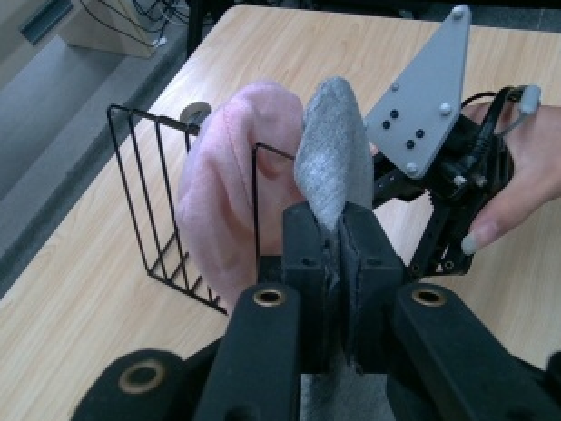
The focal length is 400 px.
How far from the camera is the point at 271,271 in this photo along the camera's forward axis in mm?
89

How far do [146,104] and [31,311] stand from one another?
1.235m

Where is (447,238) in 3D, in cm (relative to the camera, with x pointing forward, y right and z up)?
(25.3, 10.8, -1.8)

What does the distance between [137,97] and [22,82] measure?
696 mm

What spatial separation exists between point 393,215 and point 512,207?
0.613ft

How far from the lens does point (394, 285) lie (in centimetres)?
7.7

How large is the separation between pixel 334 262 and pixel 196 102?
0.543 m

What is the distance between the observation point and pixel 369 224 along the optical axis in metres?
0.092

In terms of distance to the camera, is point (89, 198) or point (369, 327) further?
point (89, 198)

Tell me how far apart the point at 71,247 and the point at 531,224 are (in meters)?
0.528

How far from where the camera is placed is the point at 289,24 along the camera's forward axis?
631 millimetres

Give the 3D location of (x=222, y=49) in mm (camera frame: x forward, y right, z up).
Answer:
(640, -94, 261)

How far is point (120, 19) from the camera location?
1.599m

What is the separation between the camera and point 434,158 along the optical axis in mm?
240

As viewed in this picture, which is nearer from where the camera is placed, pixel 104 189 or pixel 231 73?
pixel 104 189

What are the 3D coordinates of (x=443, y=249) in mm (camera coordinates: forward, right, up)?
(254, 106, -25)

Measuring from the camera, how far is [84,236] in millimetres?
509

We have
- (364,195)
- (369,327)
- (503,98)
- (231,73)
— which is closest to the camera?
(369,327)

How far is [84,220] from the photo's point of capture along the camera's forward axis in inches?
20.60

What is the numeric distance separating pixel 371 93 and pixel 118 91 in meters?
1.411

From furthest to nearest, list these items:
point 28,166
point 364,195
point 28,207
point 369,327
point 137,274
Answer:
point 28,166, point 28,207, point 137,274, point 364,195, point 369,327

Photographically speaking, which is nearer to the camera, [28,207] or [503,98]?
[503,98]

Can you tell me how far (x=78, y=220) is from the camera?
52.6 centimetres
